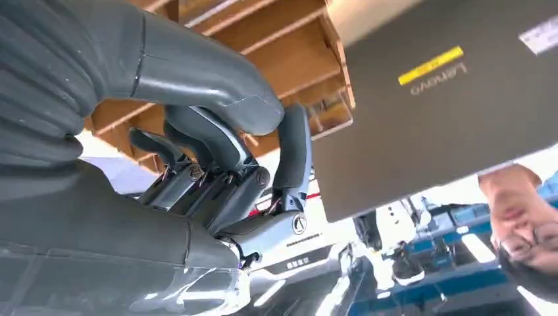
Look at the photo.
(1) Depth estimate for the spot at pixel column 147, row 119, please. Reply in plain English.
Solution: The depth of the spot at pixel column 147, row 119 is 10.2 inches.
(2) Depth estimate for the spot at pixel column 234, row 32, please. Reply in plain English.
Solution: The depth of the spot at pixel column 234, row 32 is 8.0 inches.
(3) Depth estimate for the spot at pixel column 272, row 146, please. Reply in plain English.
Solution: The depth of the spot at pixel column 272, row 146 is 10.8 inches.
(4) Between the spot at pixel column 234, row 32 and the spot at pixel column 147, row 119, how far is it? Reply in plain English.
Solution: The spot at pixel column 147, row 119 and the spot at pixel column 234, row 32 sit about 4.7 inches from each other.
